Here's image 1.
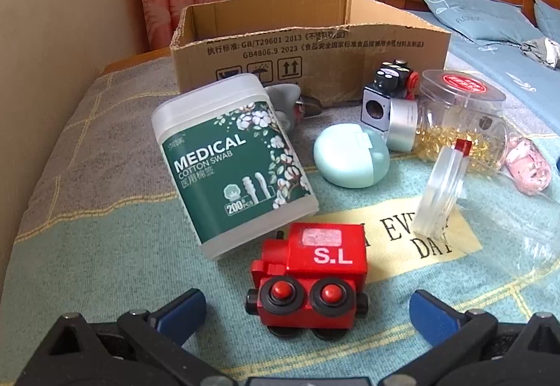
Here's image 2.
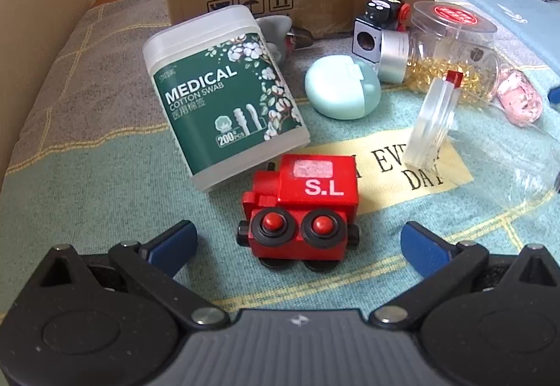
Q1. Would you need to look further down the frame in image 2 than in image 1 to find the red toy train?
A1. no

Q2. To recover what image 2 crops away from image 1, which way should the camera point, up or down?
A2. up

